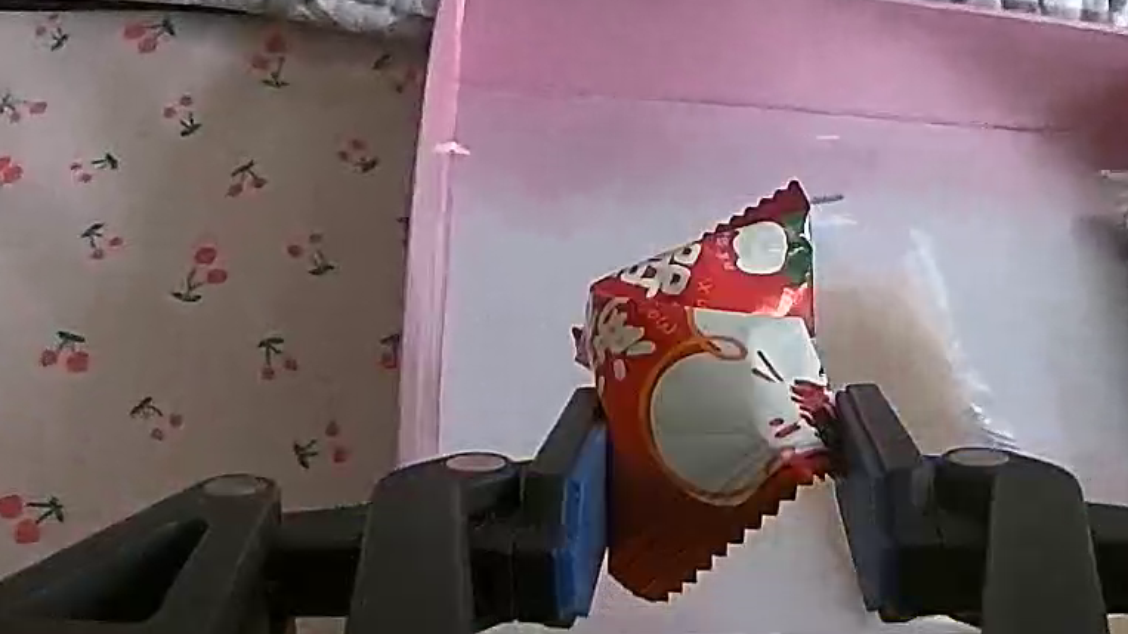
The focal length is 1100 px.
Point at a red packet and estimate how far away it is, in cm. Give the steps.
Location: (697, 343)
Edge pixels: (603, 405), (824, 379)
Span in the image = √((824 - 603)² + (405 - 379)²) = 223 px
True span ≈ 2.6 cm
Depth = focal length × true span / span in the image = 1100 × 2.6 / 223 = 12.8 cm
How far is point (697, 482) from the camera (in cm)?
12.3
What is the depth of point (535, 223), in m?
0.283
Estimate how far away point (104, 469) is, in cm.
20.7
